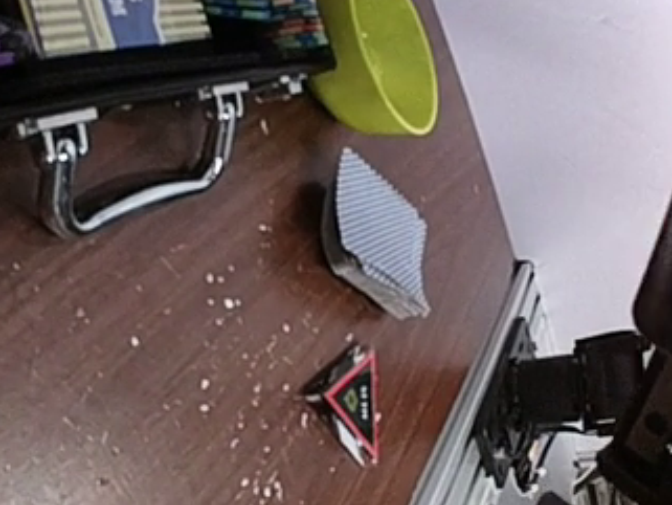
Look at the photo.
- From the camera's point of view, which is nearer: the surface at (530, 9) or the surface at (97, 214)?
- the surface at (97, 214)
- From the camera's point of view, which is nearer: the surface at (86, 418) or the surface at (302, 49)?
- the surface at (86, 418)
- From the camera's point of view, which is nearer: the surface at (302, 451) or the surface at (583, 235)?
- the surface at (302, 451)
